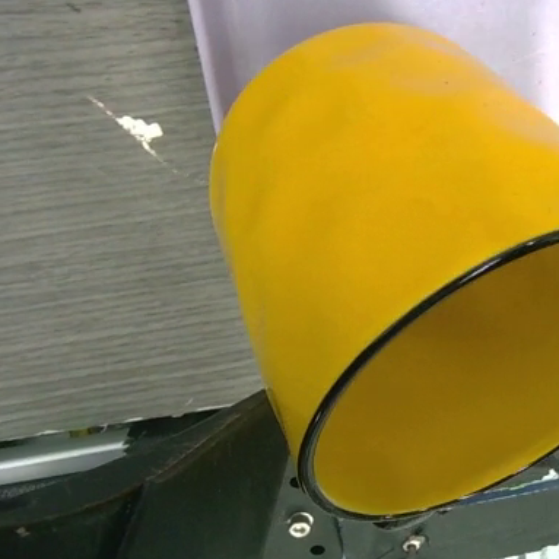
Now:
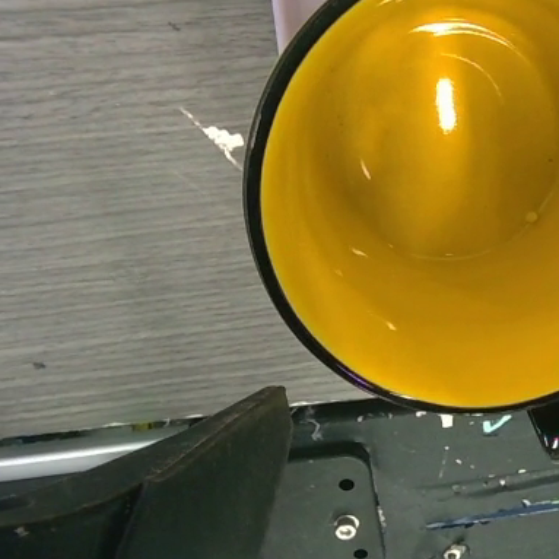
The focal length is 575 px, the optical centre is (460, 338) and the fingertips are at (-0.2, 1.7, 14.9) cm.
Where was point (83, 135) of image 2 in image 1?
out of view
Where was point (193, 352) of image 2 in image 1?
[126, 354]
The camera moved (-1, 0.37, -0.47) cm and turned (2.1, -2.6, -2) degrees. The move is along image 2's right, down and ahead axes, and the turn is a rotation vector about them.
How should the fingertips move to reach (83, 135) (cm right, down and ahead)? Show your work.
Same point in image 1: out of view, so can't triangulate
Depth ≈ 16.6 cm
Right of the camera ≈ -11.1 cm
Down from the camera ≈ -6.0 cm
Offset = (right, down, depth) - fingertips = (-11.1, -6.0, 16.6) - (-0.2, 1.7, 14.9) = (-10.9, -7.7, 1.7) cm
If I closed now, would that point be between the fingertips? no
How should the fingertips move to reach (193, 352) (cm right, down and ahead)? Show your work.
Same point in image 1: (126, 354)
Lens distortion: small
With the camera's turn undone = (126, 354) rotated by (-2.1, 2.6, 2) degrees = (159, 364)
Parallax in x = 159 - 193 = -34 px
Pixels from centre = 159 - 460 = -301 px
Depth = (focal length × move right - pixels from centre × move ahead) / parallax = (575 × (-1) - (-301) × (-0.47)) / (-34) = (-575 - 141.47) / (-34) = -716.47 / (-34) = 21.1 cm
Right of the camera = (x - centre x) × depth / focal length = (193 - 460) × 21.1 / 575 = -9.8 cm
Down from the camera = (y - centre y) × depth / focal length = (352 - 338) × 21.1 / 575 = 0.5 cm
Offset = (right, down, depth) - fingertips = (-9.8, 0.5, 21.1) - (-0.2, 1.7, 14.9) = (-9.6, -1.2, 6.2) cm
If I closed now, would that point be between the fingertips? no
